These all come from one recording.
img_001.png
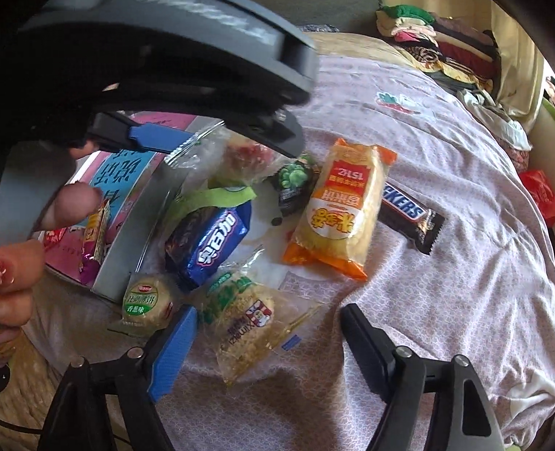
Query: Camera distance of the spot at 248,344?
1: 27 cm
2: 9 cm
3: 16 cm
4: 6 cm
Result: 2
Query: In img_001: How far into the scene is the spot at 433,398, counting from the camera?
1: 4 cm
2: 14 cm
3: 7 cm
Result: 3
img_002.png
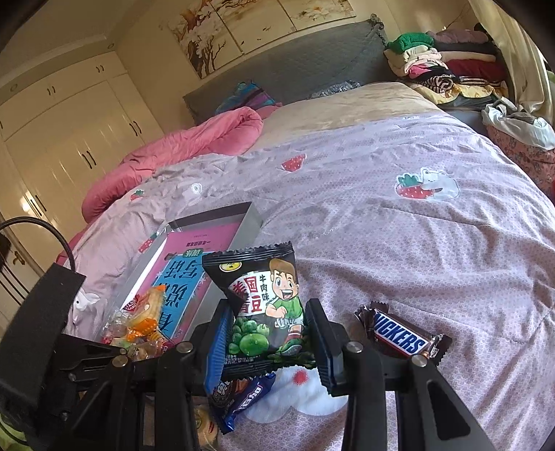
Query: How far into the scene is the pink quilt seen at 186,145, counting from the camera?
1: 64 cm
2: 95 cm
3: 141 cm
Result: 2
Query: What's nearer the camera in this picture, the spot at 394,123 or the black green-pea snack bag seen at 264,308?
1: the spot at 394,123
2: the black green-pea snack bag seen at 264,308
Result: 2
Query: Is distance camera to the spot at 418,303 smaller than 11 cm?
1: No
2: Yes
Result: 1
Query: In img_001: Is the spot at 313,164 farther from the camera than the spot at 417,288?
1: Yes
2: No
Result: 1
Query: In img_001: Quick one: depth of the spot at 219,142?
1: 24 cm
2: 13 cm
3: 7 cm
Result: 2
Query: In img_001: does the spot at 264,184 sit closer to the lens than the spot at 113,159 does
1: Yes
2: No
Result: 1
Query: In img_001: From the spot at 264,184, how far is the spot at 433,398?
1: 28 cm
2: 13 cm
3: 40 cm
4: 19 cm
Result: 4
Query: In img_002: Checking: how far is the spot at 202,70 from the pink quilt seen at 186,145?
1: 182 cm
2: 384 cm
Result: 1
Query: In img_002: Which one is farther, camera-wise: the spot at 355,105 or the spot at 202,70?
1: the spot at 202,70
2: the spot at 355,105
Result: 1
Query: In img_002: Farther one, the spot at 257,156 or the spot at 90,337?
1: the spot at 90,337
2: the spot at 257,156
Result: 2
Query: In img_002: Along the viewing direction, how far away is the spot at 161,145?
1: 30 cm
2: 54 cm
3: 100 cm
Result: 3
